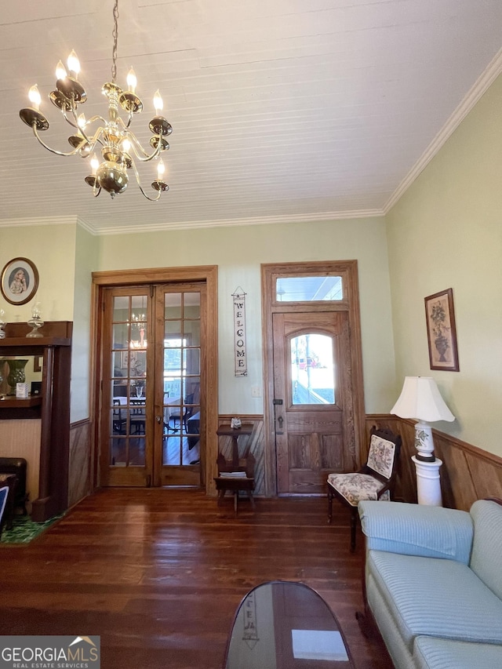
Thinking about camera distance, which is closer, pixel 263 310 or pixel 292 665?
pixel 292 665

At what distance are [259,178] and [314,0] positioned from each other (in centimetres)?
137

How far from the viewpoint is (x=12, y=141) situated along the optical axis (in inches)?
87.8

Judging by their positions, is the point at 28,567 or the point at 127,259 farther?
the point at 127,259

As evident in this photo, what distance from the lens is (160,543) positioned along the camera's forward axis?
97.4 inches

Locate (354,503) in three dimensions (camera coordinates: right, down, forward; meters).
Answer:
(0.84, 1.37, 2.33)

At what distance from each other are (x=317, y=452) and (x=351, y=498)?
90 cm

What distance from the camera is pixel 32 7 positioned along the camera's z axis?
1409mm

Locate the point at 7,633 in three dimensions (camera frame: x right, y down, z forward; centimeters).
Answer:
(-140, 172, 165)

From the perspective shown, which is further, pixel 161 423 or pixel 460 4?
pixel 161 423

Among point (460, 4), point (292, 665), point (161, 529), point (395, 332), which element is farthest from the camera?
point (395, 332)

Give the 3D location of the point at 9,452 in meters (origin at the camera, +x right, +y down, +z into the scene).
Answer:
(-2.55, 1.24, 3.03)

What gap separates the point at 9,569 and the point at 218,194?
145 inches

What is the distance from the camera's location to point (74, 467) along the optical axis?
10.5 feet

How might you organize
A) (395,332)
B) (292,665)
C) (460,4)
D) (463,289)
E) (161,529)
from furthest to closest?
(395,332)
(161,529)
(463,289)
(460,4)
(292,665)

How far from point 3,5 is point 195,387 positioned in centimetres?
320

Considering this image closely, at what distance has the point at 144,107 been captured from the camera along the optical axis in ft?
6.37

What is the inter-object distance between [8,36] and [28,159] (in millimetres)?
1089

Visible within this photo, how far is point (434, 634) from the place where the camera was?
1156 millimetres

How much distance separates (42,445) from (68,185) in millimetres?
2587

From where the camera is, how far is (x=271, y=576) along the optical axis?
6.75 ft

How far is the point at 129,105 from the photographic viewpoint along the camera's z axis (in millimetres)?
1223

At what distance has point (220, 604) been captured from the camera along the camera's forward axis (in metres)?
1.83
